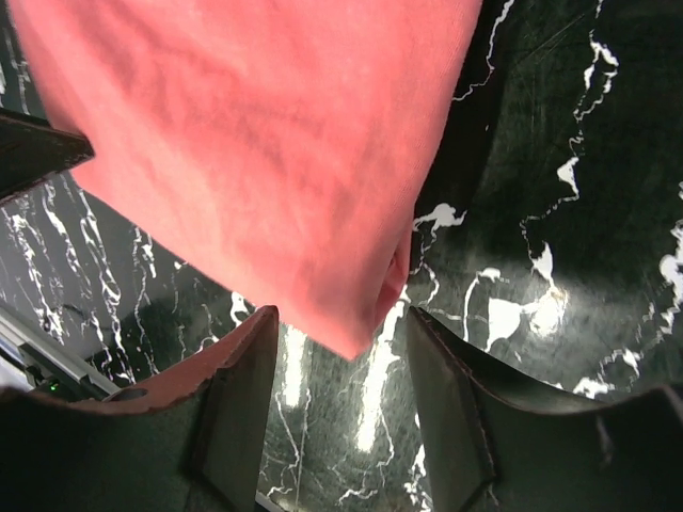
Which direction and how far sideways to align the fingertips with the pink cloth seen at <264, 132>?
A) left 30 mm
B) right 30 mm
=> A
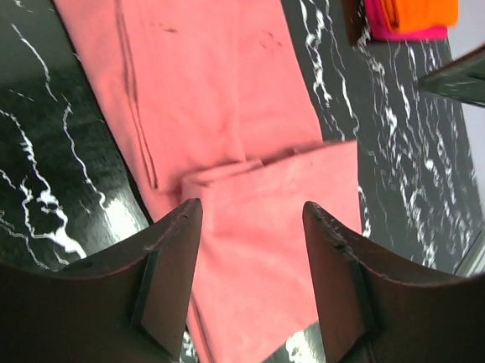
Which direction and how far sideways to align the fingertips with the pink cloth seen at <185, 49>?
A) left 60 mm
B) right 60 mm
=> A
